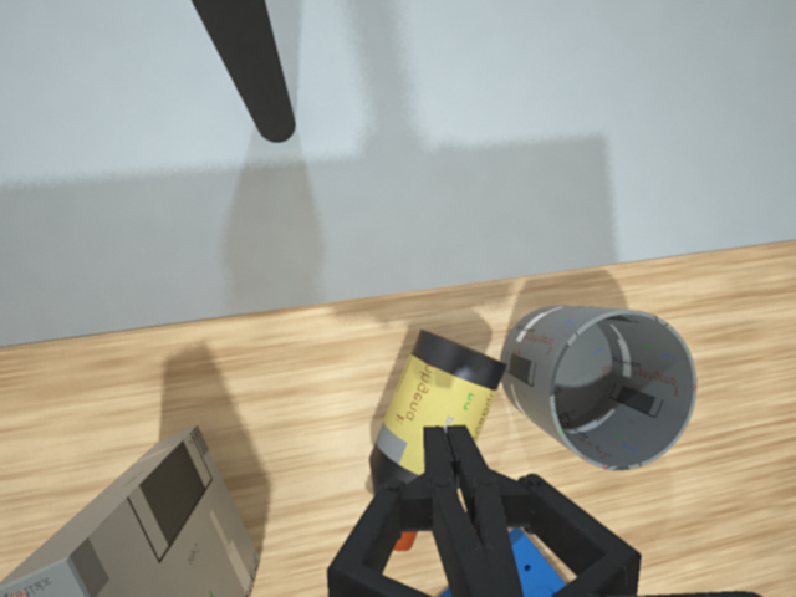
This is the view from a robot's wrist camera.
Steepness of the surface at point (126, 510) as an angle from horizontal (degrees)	90°
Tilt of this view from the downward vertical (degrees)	9°
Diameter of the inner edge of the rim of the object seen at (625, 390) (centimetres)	8 cm
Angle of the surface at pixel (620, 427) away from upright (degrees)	1°
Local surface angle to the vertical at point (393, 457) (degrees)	43°
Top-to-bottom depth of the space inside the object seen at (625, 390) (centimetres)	6 cm
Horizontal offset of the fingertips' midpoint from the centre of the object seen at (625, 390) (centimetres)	10 cm
